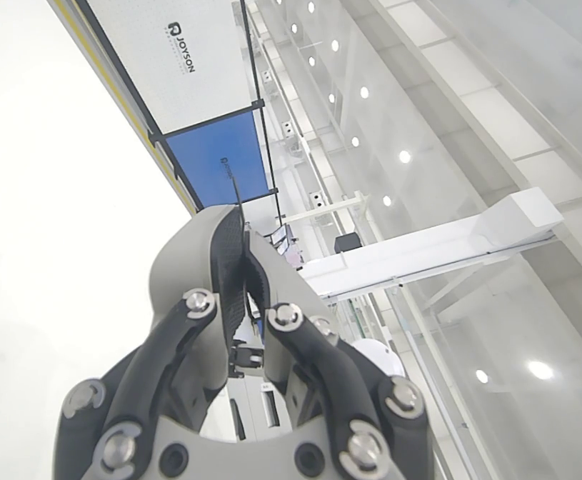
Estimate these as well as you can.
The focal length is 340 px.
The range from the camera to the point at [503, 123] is 4.05 m.
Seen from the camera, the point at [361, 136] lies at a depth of 6.21 m.
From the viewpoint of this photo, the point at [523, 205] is 3.65 m away.
